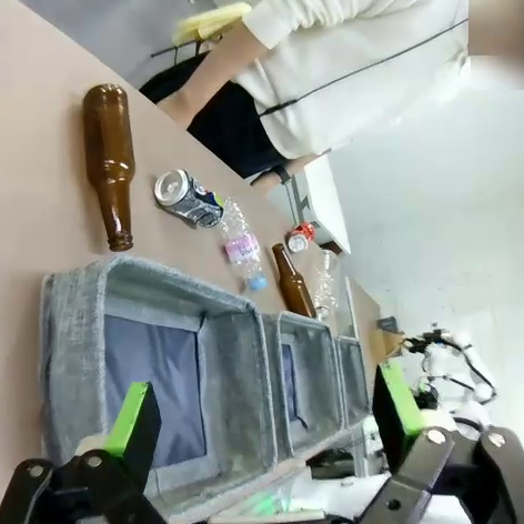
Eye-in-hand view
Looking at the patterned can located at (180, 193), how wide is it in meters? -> 0.050
